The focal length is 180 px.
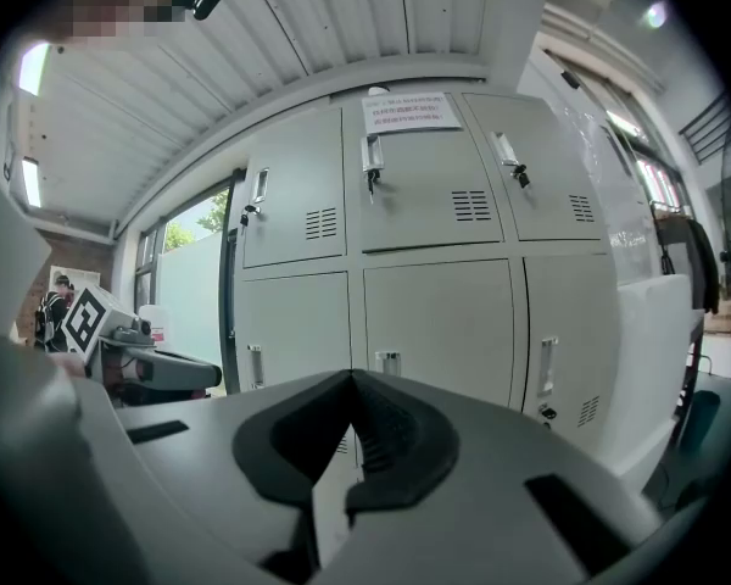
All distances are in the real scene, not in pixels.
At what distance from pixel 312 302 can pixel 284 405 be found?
29.0 cm

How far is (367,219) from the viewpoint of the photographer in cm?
32.2

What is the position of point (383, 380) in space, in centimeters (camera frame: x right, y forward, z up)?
(1.1, 10.2, -5.1)

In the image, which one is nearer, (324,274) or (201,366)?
(201,366)

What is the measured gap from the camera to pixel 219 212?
1.359m

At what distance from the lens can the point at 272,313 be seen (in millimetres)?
362

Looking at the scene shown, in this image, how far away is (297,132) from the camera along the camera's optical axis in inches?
14.79

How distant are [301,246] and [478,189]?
0.366 metres

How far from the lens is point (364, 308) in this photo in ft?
1.068

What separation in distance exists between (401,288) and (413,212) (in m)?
0.138

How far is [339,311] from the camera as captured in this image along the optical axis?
33.5 centimetres

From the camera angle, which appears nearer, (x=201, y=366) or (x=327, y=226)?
(x=201, y=366)

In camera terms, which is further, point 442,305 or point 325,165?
point 325,165

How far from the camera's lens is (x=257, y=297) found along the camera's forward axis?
371mm

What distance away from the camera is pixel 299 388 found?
8.5 cm

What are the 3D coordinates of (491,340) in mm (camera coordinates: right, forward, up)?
(217, 281, -84)

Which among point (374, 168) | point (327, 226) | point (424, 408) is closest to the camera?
point (424, 408)

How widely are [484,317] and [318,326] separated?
0.297 m

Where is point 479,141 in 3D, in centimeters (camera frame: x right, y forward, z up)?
(24.8, 28.8, 31.6)

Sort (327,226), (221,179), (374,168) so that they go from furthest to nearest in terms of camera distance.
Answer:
(221,179), (327,226), (374,168)

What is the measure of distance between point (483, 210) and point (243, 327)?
0.560m

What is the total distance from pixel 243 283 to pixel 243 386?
0.255 meters

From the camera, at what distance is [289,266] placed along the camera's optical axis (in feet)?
1.177
